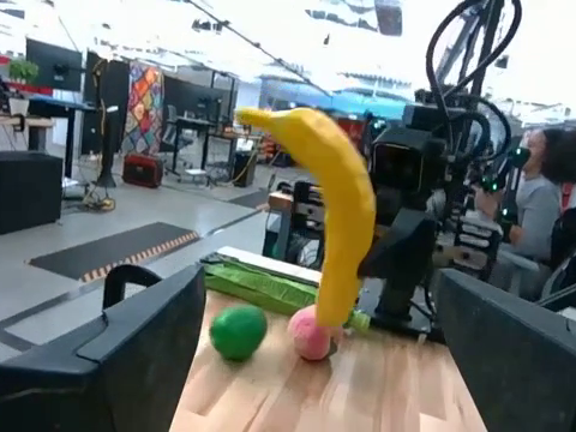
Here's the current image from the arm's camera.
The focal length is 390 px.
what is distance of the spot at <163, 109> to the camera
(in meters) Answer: 5.84 meters
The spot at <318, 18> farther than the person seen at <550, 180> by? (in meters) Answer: 3.36 meters
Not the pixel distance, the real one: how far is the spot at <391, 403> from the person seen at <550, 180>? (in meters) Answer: 1.71 meters
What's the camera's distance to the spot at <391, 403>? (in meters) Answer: 0.47 meters
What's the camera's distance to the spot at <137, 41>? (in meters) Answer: 5.49 meters
